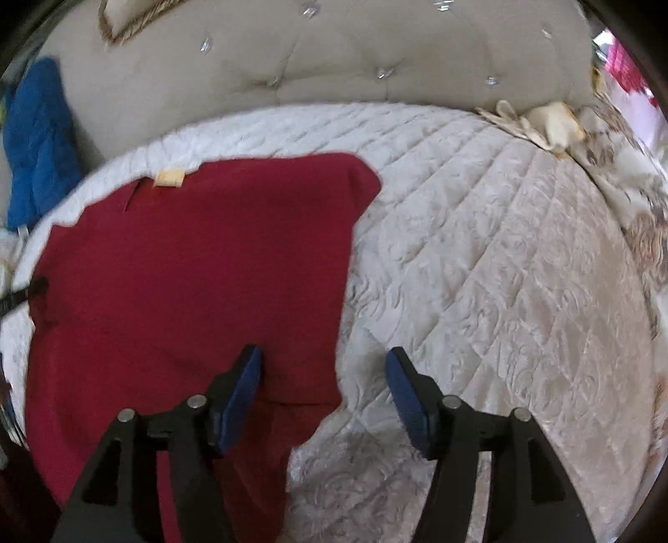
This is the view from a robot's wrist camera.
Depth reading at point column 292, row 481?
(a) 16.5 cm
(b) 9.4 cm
(b)

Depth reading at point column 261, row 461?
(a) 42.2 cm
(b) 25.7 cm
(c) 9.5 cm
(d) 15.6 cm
(c)

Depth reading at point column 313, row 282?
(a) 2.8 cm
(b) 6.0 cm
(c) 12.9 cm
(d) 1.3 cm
(c)

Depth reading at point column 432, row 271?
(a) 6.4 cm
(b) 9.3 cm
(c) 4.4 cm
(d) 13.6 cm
(d)

